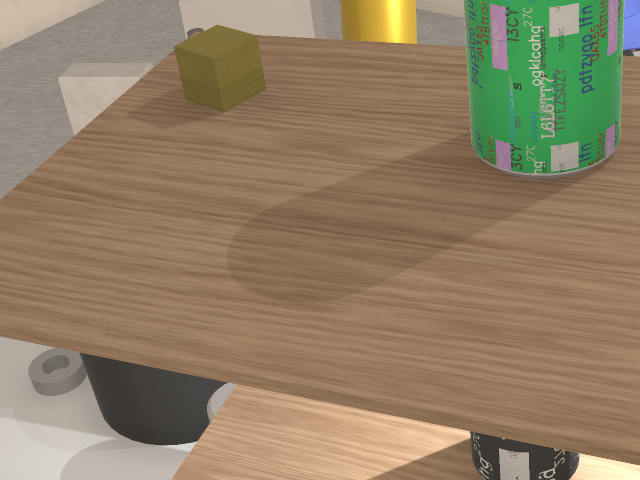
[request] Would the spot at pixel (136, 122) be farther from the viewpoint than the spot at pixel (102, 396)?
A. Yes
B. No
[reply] B
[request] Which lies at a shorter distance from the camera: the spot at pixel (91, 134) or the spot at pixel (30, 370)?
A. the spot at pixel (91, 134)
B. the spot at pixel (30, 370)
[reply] A
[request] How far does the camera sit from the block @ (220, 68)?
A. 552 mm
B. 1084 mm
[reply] A
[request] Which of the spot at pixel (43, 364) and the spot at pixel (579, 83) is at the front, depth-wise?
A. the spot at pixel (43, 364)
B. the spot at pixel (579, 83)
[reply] B
